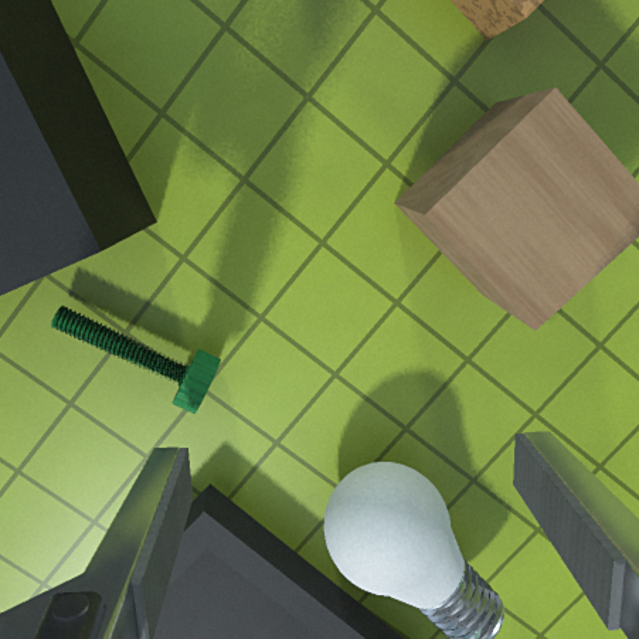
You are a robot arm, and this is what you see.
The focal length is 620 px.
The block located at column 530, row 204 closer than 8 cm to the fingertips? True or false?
True.
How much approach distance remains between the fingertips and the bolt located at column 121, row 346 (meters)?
Around 0.020 m forward.
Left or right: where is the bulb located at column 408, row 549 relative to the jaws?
From what I can see, right.
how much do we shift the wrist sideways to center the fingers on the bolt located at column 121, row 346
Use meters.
0.052 m to the left or so.
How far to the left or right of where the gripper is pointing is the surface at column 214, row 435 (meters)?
About 0.032 m to the left.
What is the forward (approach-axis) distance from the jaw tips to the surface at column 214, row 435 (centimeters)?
The surface at column 214, row 435: 2.9 cm.
